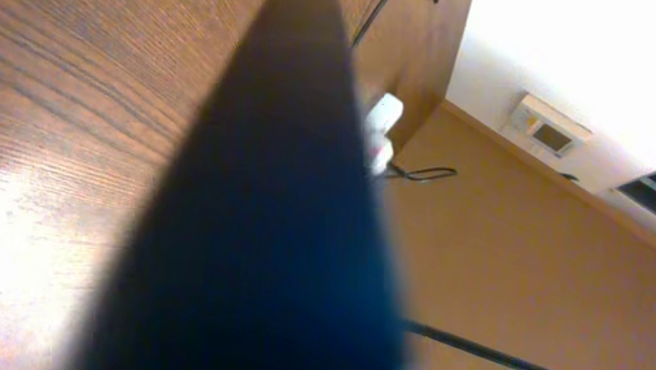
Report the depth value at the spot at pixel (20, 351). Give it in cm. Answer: About 28.6 centimetres
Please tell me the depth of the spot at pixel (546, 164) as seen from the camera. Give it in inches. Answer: About 36.6 inches
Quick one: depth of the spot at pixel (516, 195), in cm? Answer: About 93.2 centimetres
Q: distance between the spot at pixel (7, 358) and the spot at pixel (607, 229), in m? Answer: About 1.001 metres
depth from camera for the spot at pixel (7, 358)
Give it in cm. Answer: About 27.9 centimetres
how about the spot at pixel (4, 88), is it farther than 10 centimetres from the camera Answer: Yes
